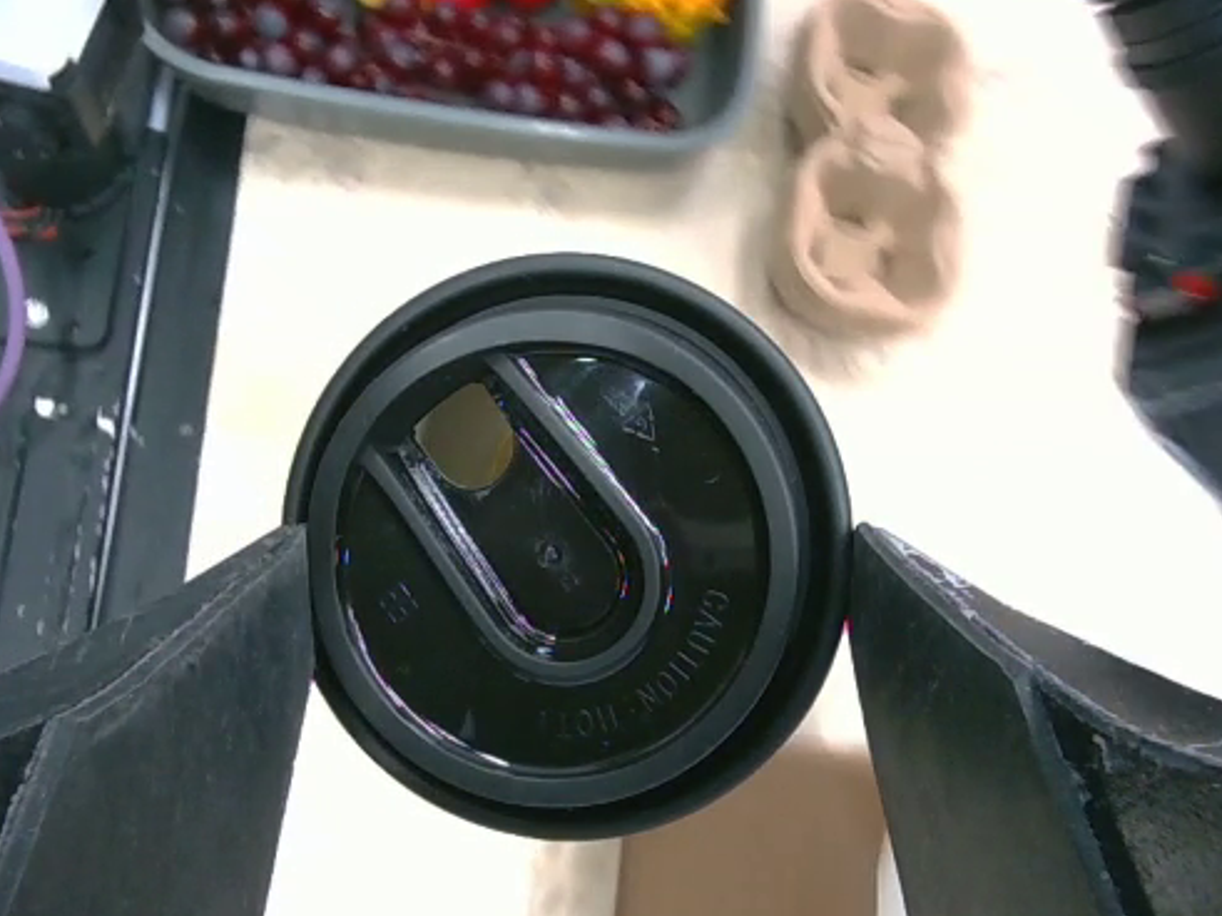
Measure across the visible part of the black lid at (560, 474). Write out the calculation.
True span: about 8.3 cm
Opposite edges: (522, 260), (626, 833)
Span in pixels = sqrt((626 - 522)^2 + (833 - 260)^2) = 582 px
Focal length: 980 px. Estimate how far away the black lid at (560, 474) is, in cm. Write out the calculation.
Depth = focal length * true span / span in pixels = 980 * 8.3 / 582 = 14.0 cm
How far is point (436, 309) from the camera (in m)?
0.137
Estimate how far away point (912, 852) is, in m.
0.098
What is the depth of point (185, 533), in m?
0.495
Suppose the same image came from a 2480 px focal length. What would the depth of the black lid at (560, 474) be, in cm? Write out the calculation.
Depth = focal length * true span / span in pixels = 2480 * 8.3 / 582 = 35.4 cm
